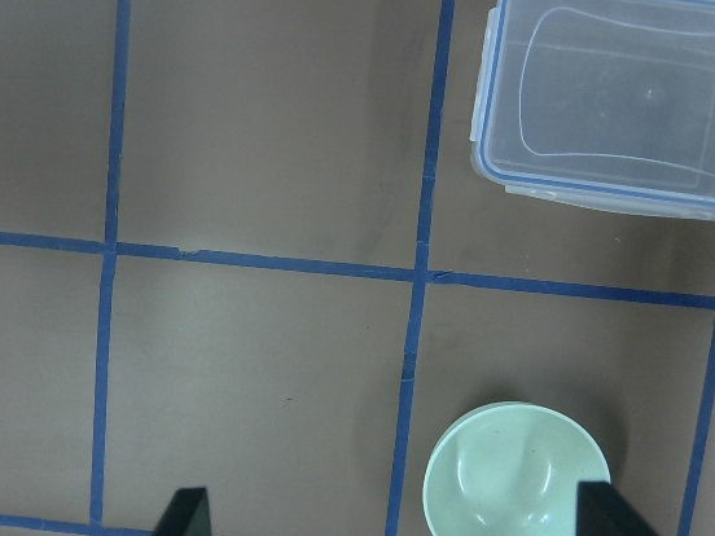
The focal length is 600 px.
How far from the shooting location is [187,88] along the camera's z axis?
1.524 feet

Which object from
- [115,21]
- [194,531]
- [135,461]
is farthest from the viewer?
[135,461]

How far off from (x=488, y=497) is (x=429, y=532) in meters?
0.058

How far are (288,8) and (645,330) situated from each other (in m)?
0.373

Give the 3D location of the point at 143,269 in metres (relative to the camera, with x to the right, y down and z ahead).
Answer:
(-0.171, 0.002, 0.477)

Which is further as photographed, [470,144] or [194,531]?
[470,144]

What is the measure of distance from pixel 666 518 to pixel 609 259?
0.219 meters

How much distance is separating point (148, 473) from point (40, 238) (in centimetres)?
21.0

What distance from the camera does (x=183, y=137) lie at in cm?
46.8

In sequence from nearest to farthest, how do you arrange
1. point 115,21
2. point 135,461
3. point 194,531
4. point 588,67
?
1. point 194,531
2. point 588,67
3. point 115,21
4. point 135,461

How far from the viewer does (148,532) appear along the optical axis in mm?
496

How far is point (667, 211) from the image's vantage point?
0.404 meters

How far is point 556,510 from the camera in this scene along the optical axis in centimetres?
46.9

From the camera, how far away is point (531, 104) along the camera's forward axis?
1.374 feet

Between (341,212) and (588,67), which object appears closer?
(588,67)

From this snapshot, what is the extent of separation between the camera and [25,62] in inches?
18.25

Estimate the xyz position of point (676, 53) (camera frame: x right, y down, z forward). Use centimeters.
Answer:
(22.2, -14.9, 42.5)

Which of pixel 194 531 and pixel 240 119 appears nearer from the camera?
pixel 194 531

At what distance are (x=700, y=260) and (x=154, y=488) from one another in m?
0.474

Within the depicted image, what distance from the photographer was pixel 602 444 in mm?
487

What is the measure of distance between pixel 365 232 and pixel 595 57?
203 mm

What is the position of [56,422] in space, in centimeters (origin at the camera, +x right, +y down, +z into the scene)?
(-24.8, 12.8, 48.9)

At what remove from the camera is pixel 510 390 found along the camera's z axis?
48.3 cm
